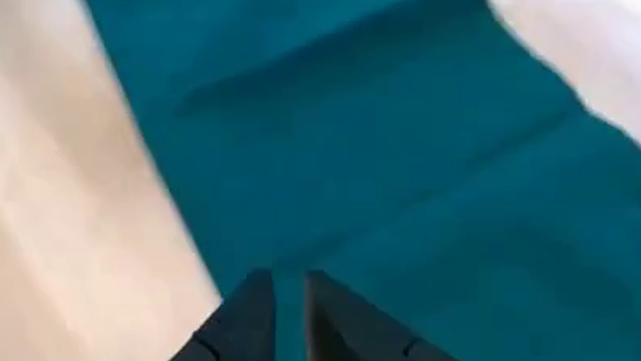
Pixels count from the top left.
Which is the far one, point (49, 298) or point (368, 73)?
Point (368, 73)

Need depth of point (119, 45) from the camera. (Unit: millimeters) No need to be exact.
315 mm

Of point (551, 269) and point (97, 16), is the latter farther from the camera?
Yes

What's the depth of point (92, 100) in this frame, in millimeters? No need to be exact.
294 mm

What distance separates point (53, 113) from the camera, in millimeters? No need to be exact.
287 mm

